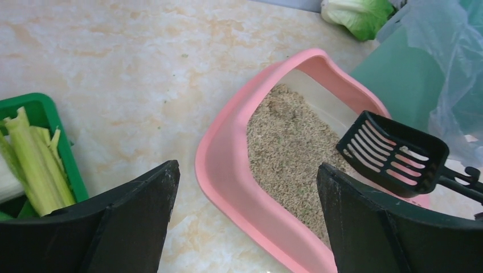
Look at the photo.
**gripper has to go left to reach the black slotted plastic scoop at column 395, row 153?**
no

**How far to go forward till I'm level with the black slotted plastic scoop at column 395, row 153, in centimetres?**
11.5 centimetres

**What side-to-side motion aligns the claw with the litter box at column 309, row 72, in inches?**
right: 4.2 inches

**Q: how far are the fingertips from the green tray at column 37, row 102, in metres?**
0.309 metres

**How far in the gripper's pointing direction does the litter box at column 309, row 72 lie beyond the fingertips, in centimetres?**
26.6 centimetres

